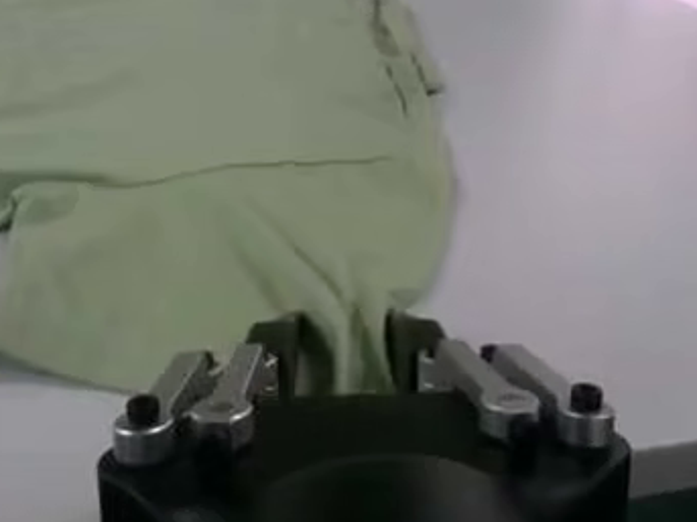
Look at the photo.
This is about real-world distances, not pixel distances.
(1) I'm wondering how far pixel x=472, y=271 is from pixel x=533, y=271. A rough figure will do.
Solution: Around 3 cm.
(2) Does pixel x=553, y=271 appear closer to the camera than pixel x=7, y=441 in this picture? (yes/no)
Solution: No.
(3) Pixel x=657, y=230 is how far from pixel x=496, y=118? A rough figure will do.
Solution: Around 14 cm.
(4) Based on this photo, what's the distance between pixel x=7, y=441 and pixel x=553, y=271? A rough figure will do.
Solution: Around 23 cm.
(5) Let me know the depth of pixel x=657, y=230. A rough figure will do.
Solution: Around 34 cm.
